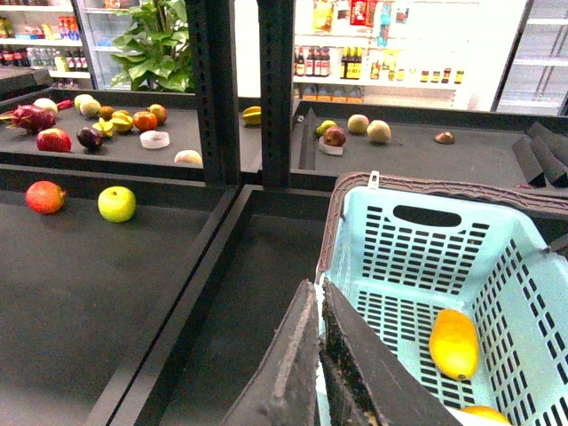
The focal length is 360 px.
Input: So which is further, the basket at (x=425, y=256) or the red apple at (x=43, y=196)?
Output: The red apple is the farther one.
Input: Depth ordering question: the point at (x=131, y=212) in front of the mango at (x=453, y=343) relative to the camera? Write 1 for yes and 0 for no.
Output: 0
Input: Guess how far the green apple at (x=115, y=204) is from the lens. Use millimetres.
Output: The camera is 816 millimetres from the green apple at (x=115, y=204).
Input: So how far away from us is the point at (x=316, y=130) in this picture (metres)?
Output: It's roughly 1.341 metres from the lens.
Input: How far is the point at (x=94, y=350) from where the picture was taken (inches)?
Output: 21.4 inches from the camera.
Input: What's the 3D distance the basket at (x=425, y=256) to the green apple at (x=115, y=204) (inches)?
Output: About 26.5 inches.
